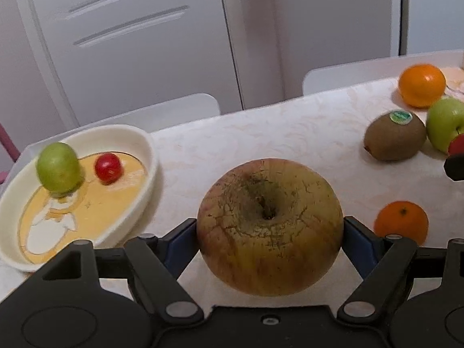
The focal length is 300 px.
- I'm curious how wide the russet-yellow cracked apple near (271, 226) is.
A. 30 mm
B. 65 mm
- B. 65 mm
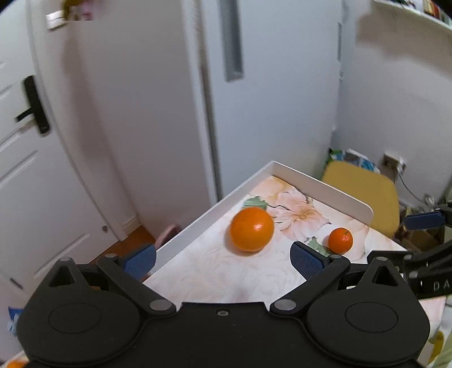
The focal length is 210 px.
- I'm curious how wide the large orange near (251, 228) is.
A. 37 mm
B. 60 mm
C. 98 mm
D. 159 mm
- B. 60 mm
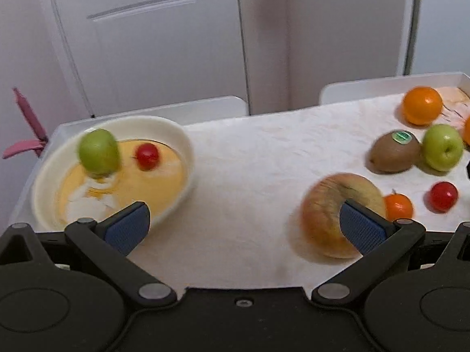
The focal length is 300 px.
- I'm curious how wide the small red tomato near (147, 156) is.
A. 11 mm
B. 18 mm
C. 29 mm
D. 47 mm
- C. 29 mm
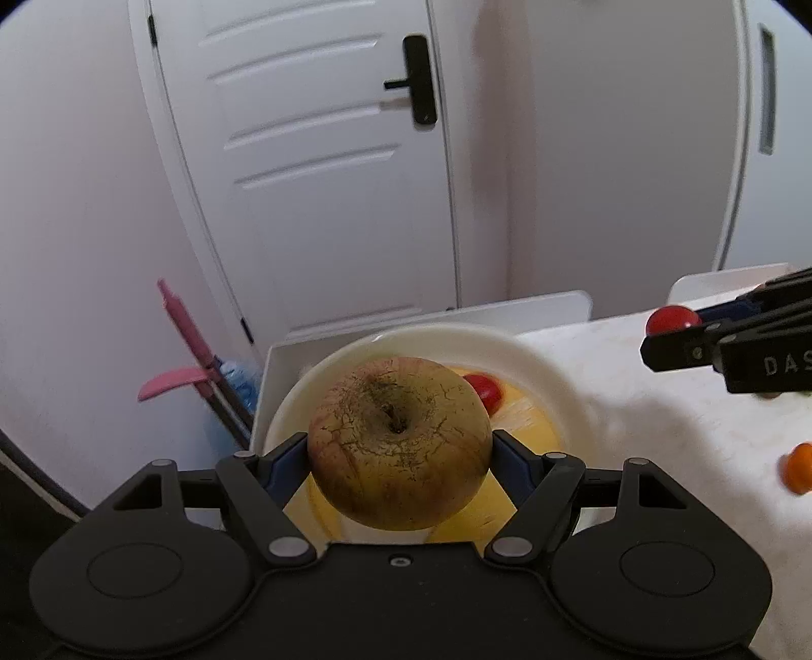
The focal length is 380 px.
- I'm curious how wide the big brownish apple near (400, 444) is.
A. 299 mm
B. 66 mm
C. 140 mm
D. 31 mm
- B. 66 mm
